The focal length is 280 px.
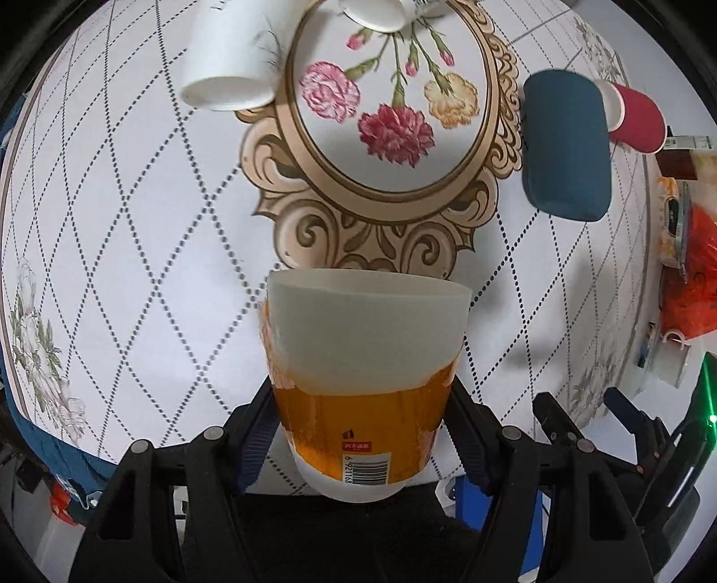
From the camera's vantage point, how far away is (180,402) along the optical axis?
158mm

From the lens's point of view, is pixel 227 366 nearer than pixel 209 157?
No

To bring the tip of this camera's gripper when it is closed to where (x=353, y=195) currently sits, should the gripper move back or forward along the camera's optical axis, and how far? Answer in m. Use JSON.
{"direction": "forward", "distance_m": 0.022}

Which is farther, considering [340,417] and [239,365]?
[239,365]

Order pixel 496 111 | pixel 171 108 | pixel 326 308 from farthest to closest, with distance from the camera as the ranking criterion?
pixel 496 111 → pixel 171 108 → pixel 326 308

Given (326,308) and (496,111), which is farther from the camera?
(496,111)

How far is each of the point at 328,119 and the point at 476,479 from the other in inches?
7.44

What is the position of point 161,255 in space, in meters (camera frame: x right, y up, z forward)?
(-0.124, 0.030, 0.136)

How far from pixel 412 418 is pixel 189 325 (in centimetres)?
14.4

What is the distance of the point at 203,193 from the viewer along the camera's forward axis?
0.13 meters

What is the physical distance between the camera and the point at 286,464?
0.18 metres

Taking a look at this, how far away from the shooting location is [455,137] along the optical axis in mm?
153

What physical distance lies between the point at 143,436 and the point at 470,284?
0.29 meters

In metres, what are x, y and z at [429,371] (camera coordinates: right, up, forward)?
(0.021, -0.020, 0.078)

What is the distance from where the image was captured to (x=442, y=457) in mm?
213

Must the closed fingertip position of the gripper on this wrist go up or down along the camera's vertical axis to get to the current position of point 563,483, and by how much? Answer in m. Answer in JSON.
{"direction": "down", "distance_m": 0.023}

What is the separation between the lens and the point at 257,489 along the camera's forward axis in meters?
0.19

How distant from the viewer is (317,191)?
148 millimetres

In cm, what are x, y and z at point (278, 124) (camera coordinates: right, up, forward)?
(-4.9, 10.8, 13.3)

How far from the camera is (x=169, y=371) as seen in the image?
15.2 centimetres

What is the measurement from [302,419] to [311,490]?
0.547 feet

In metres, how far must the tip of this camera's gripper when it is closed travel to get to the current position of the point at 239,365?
0.08

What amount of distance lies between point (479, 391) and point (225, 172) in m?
0.24

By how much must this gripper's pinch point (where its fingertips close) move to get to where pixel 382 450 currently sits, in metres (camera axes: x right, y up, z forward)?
(0.008, -0.014, -0.049)

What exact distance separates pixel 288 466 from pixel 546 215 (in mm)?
292

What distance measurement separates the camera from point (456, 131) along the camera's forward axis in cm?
15.2

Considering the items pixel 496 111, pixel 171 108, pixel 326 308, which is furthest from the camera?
pixel 496 111
